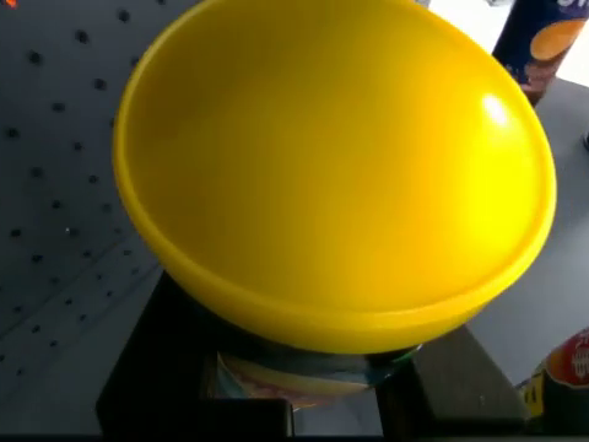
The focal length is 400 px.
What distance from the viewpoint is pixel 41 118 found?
0.688 ft

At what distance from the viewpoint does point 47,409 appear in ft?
0.805

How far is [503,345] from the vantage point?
0.906ft

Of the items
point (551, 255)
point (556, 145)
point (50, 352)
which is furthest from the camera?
point (556, 145)

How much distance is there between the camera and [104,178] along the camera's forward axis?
0.258 meters

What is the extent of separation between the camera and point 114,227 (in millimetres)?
277

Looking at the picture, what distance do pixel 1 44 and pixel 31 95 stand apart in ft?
0.088

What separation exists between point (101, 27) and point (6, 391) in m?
0.236

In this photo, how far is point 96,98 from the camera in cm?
23.1

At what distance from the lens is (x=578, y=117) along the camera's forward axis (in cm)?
45.4

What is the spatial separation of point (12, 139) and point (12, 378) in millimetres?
158

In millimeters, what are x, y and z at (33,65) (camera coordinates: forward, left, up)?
(197, 135, 81)

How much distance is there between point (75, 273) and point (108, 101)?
4.68 inches

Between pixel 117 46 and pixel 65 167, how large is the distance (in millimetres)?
79

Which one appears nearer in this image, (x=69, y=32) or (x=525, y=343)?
(x=69, y=32)

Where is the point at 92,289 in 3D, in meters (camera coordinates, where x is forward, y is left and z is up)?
(0.277, 0.146, -0.049)

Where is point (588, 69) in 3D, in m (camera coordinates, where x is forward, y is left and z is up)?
(0.491, -0.334, 0.173)

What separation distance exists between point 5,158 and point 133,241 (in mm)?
109

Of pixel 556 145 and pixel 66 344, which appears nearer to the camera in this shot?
pixel 66 344

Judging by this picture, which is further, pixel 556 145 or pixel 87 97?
pixel 556 145

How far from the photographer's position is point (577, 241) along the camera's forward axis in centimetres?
33.8

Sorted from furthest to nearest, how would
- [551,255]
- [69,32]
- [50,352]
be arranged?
[551,255]
[50,352]
[69,32]

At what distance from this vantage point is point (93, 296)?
0.279 m
